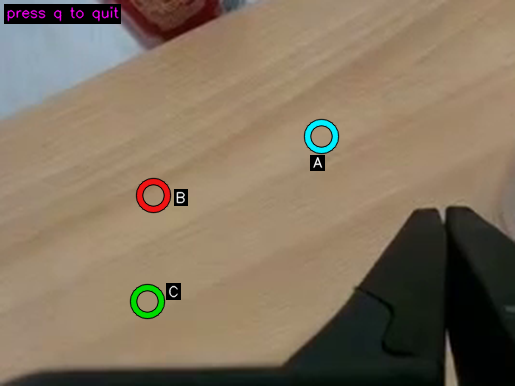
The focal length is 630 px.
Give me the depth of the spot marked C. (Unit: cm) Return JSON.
{"result_cm": 27.8}
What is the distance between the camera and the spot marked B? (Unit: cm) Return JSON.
{"result_cm": 28.9}
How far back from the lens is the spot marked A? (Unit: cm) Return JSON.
{"result_cm": 27.4}
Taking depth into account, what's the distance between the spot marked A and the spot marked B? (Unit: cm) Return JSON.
{"result_cm": 7.8}
